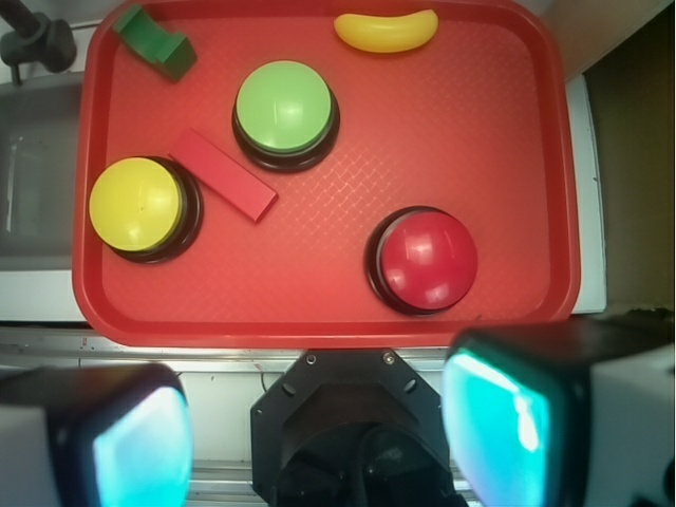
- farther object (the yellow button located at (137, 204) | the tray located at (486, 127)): The tray
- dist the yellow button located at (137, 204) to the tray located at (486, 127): 11.4 inches
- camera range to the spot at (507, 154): 11.5 inches
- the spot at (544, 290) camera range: 11.3 inches
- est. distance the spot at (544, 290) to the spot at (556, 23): 9.4 inches
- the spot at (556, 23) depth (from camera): 11.1 inches
